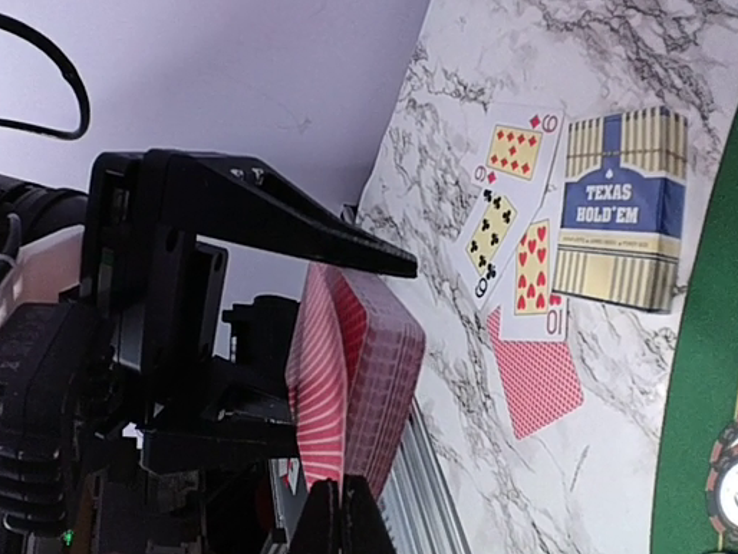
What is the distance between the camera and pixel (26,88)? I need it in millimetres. Roughly 446 mm.
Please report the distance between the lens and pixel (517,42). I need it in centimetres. Roughly 31.6 cm.
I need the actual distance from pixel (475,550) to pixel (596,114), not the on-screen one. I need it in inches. Roughly 11.2 in.
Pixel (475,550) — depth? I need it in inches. Roughly 11.8 in.
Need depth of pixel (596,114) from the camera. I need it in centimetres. Roughly 24.5 cm.
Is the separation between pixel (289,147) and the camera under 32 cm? Nope.
